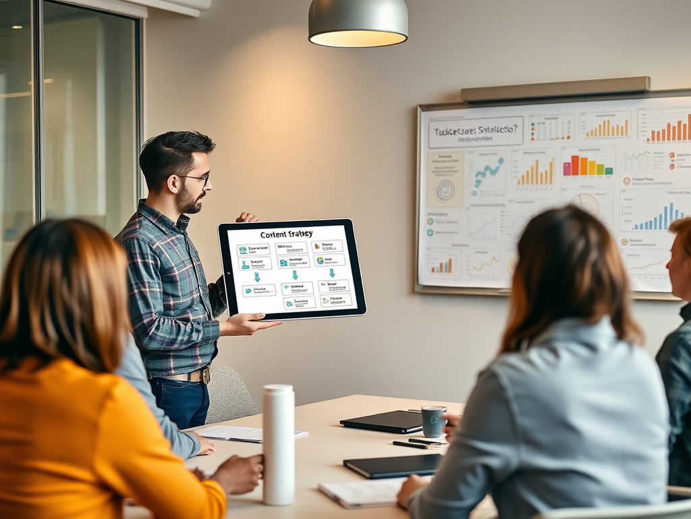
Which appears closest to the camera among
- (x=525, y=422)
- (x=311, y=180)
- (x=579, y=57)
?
(x=525, y=422)

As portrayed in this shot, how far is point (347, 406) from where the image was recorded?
2979 mm

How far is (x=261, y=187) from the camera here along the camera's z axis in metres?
4.48

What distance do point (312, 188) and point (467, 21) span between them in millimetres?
1195

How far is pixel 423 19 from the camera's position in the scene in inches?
158

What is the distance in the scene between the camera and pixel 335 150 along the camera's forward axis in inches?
168

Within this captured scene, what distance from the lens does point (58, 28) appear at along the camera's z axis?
4.36 meters

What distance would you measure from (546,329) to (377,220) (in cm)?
279

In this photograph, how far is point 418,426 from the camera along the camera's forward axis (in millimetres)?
2531

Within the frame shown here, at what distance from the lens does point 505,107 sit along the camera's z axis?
3801mm

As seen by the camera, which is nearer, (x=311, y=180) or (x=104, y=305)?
(x=104, y=305)

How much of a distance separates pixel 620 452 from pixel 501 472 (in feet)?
0.69

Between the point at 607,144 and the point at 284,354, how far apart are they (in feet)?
6.75

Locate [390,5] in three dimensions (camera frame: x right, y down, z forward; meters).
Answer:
(0.14, -0.77, 2.39)

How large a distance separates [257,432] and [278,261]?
0.78m

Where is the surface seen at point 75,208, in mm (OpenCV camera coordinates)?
(-1534, -290, 4480)

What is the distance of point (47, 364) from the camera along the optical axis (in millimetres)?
1316

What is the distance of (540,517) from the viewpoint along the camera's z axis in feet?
4.02

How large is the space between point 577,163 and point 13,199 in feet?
9.47

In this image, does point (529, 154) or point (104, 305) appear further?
point (529, 154)

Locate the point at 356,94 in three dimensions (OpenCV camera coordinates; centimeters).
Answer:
(6, -88, 421)

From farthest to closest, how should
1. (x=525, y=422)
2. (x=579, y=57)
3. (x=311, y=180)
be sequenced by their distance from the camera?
1. (x=311, y=180)
2. (x=579, y=57)
3. (x=525, y=422)

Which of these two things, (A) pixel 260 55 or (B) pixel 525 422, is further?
(A) pixel 260 55
